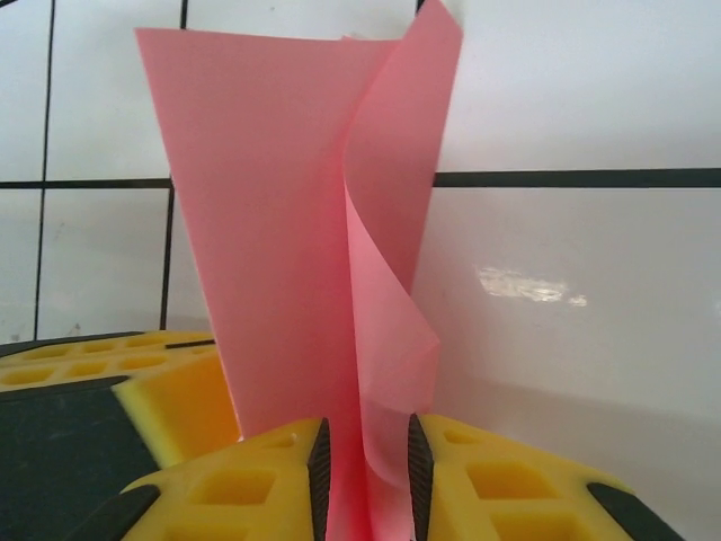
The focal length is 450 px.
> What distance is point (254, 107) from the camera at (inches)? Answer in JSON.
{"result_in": 3.6}
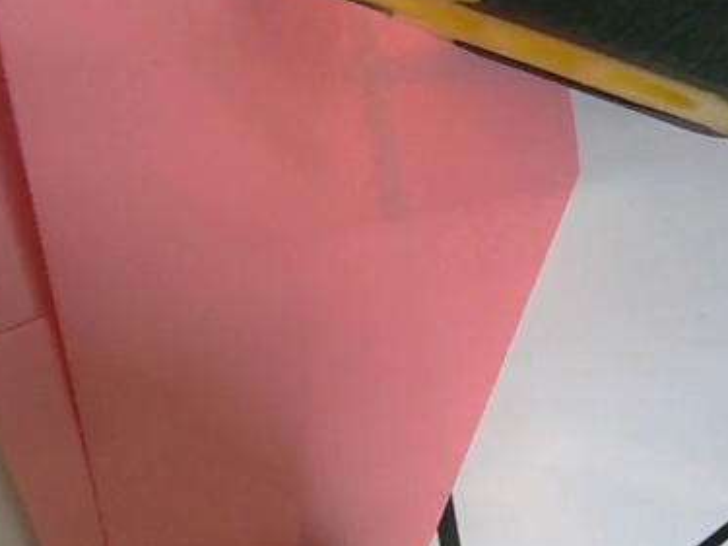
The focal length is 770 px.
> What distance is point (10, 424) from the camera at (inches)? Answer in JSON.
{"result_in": 3.0}
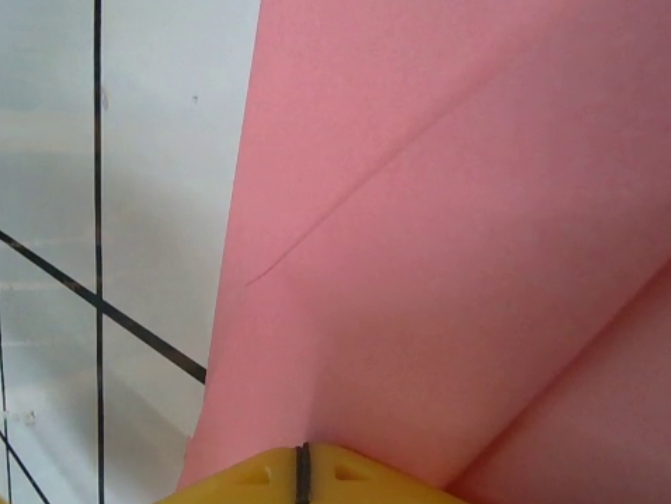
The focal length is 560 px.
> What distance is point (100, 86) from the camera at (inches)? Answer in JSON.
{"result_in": 5.4}
